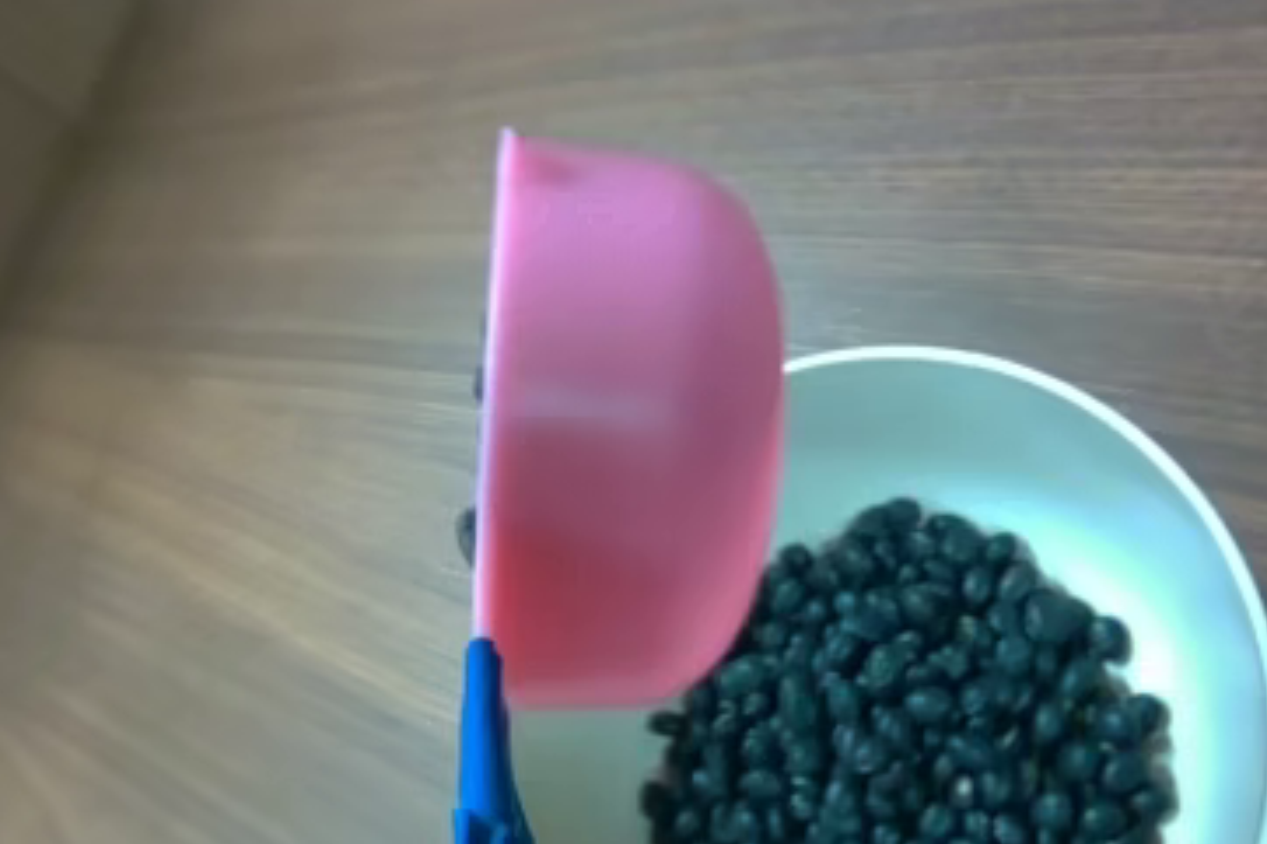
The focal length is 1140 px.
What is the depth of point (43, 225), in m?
0.826
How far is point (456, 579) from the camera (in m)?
0.449
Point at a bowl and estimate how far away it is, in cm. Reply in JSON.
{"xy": [939, 425], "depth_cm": 24.8}
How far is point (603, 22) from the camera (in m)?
0.495
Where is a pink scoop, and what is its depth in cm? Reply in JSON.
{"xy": [631, 436], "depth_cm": 11.6}
